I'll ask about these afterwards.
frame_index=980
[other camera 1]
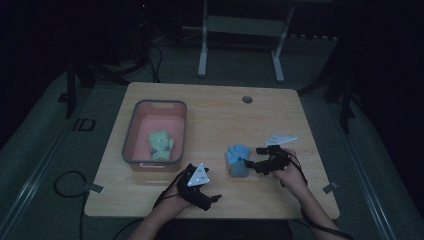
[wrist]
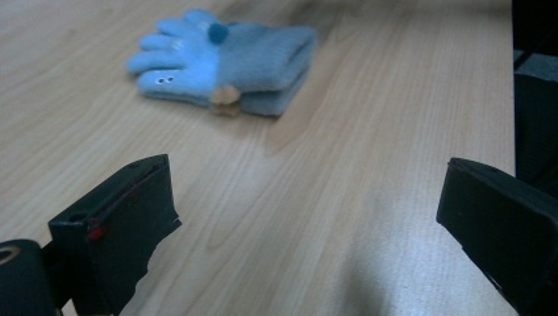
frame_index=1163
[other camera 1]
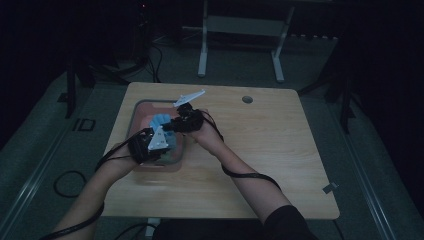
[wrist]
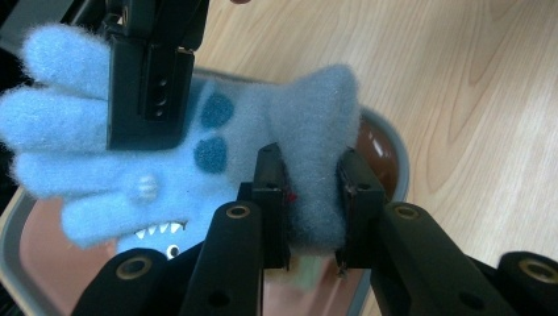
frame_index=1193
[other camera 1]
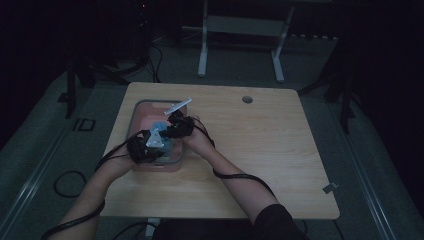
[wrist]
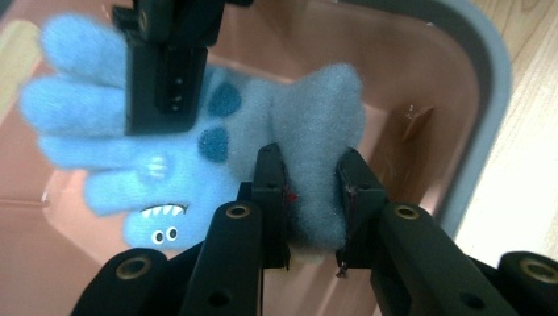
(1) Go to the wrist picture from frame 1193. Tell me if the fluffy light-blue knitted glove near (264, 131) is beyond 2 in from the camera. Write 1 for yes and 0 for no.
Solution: 1
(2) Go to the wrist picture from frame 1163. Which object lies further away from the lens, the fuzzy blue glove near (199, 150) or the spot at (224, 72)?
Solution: the spot at (224, 72)
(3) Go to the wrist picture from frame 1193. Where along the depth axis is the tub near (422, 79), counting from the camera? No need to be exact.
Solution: ~5 in
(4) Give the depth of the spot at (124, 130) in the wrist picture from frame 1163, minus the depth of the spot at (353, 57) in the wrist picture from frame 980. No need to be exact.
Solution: -5 in
